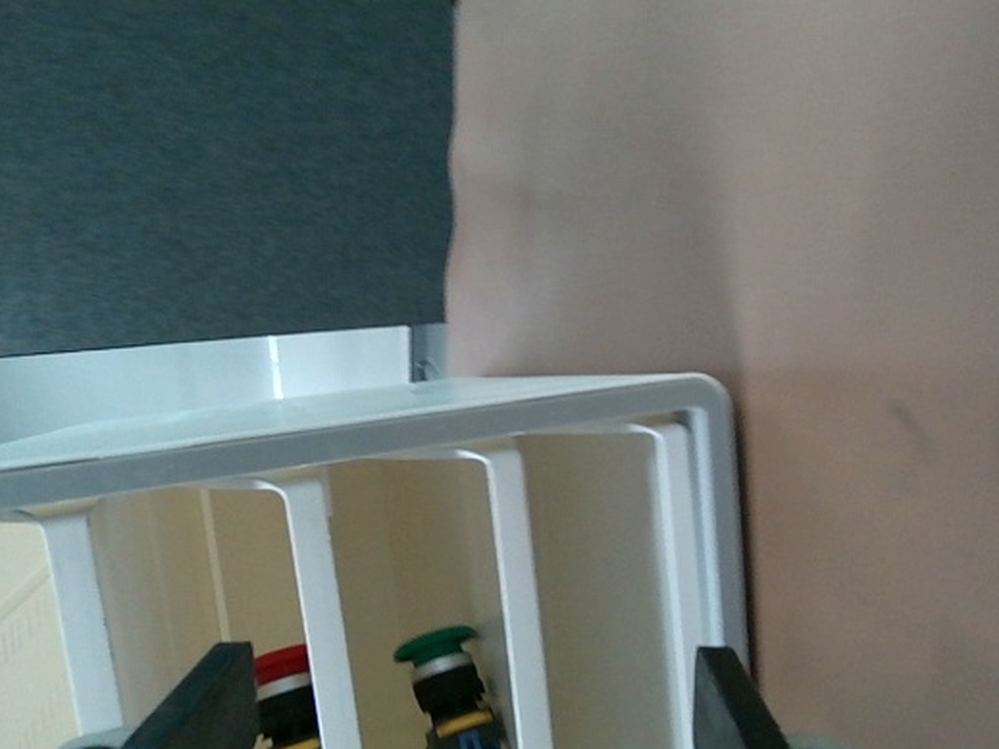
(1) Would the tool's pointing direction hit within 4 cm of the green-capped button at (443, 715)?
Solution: Nope.
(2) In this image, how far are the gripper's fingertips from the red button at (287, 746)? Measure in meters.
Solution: 0.177 m.
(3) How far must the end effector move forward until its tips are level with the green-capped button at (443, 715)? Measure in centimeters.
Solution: 14.7 cm.
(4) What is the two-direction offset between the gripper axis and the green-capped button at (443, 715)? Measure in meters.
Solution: 0.023 m left, 0.084 m down.
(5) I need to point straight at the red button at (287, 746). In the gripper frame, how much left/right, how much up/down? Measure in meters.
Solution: 0.085 m left, 0.087 m down.
